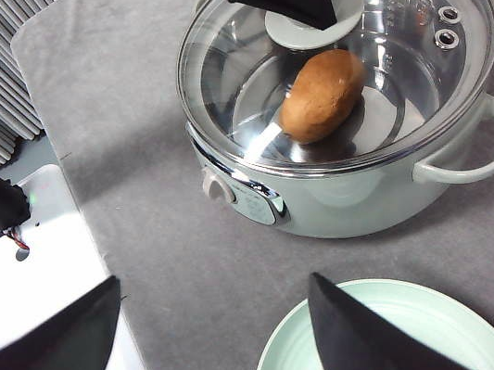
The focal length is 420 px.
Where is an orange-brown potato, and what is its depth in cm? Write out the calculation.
Pixel: (323, 96)
Edges: (294, 139), (351, 52)
Span in pixels = √((351 − 294)² + (139 − 52)²) = 104 px
Real span ≈ 8.9 cm
Distance = focal length × real span / span in pixels = 420 × 8.9 / 104 = 35.9 cm
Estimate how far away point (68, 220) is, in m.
0.503
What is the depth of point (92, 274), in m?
0.458
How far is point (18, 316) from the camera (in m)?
0.462
